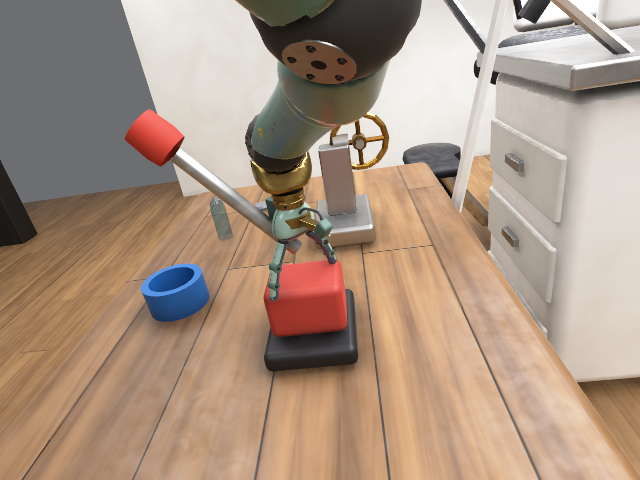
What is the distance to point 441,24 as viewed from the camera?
10.193ft

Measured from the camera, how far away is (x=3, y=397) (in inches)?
67.68

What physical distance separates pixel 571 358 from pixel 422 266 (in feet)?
2.69

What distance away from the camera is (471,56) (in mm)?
3198

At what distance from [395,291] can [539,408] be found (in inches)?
10.39

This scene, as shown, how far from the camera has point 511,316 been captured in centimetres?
55.6

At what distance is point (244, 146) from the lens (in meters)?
3.58

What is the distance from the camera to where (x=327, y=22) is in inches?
6.92

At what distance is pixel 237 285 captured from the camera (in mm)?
739

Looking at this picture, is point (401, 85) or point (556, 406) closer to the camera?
point (556, 406)

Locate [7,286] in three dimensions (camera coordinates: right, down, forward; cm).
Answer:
(-201.4, 30.0, 267.1)

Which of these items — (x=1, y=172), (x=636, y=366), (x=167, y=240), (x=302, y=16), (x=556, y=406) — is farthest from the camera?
(x=1, y=172)

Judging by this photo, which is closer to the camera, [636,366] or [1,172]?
[636,366]

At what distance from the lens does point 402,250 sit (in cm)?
76.0

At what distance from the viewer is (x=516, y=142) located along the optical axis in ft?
4.03

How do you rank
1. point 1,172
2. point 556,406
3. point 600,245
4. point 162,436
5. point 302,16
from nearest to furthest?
point 302,16
point 556,406
point 162,436
point 600,245
point 1,172

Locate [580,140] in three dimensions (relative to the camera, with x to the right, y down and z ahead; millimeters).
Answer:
(592, -226, 942)

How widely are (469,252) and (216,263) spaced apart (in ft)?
1.57

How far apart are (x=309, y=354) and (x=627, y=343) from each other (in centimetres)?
112.4

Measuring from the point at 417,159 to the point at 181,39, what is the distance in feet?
7.37

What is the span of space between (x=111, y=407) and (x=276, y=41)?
0.51 metres

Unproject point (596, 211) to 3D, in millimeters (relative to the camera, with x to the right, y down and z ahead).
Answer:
(671, -69, 1005)

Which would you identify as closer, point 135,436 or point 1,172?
point 135,436
